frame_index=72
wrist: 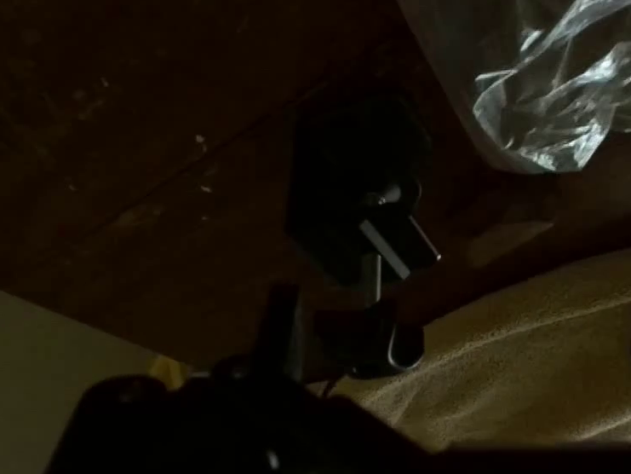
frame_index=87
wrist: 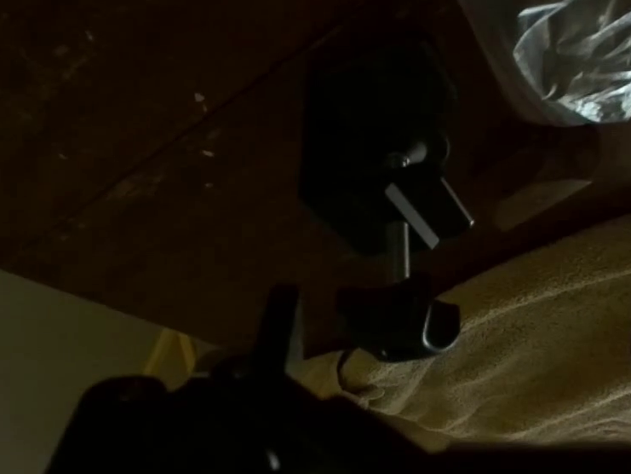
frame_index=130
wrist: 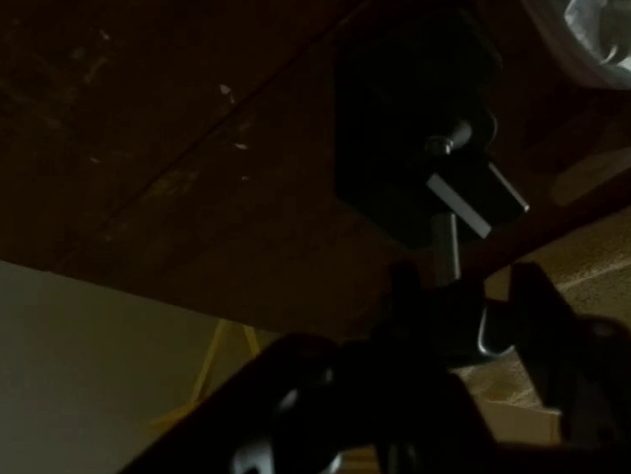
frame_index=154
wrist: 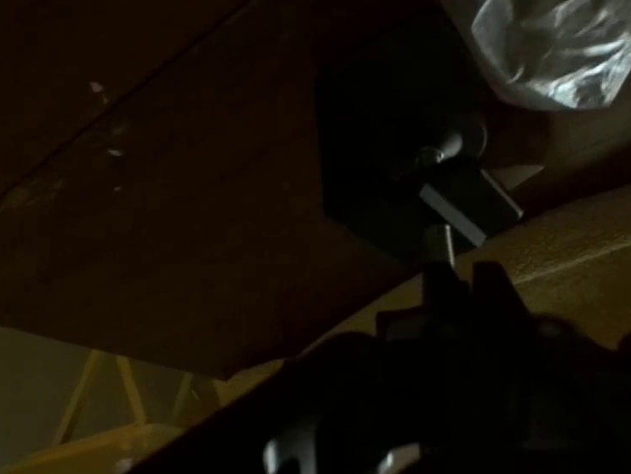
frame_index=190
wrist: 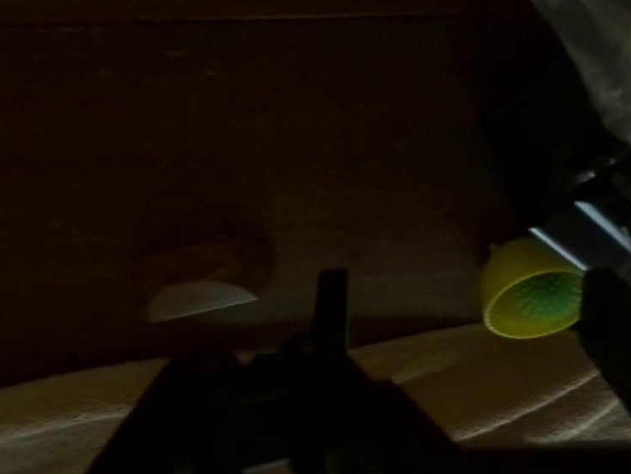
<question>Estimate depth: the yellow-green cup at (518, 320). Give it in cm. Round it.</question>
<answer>Close to 32 centimetres.</answer>
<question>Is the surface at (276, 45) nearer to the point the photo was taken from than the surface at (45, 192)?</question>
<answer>yes</answer>
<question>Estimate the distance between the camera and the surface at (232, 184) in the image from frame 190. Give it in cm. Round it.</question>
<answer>Close to 28 centimetres.</answer>
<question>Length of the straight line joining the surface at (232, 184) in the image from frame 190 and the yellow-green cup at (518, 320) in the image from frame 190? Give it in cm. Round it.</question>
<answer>16 centimetres or so.</answer>
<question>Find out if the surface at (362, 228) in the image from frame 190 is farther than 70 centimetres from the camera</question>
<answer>no</answer>
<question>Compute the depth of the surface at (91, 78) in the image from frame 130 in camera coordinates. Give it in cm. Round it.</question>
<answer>The camera is 26 centimetres from the surface at (91, 78) in the image from frame 130.</answer>
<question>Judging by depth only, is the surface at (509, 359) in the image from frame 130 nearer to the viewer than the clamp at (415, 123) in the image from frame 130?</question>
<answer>no</answer>
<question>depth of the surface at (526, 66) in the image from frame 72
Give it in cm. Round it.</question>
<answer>It's about 22 centimetres away.</answer>
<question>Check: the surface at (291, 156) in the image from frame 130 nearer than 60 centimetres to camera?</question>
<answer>yes</answer>
